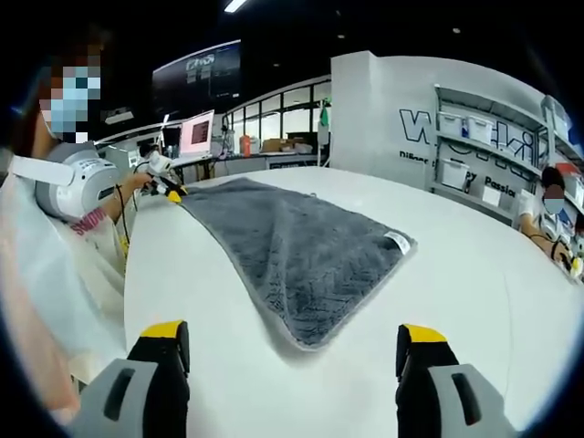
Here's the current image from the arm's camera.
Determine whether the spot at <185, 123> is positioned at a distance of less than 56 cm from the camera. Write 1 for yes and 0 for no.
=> 0
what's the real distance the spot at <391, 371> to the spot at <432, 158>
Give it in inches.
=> Roughly 106.2 in
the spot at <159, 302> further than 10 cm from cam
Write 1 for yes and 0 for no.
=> 1
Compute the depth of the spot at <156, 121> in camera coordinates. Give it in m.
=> Roughly 4.385 m
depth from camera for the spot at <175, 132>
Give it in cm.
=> Roughly 262.5 cm
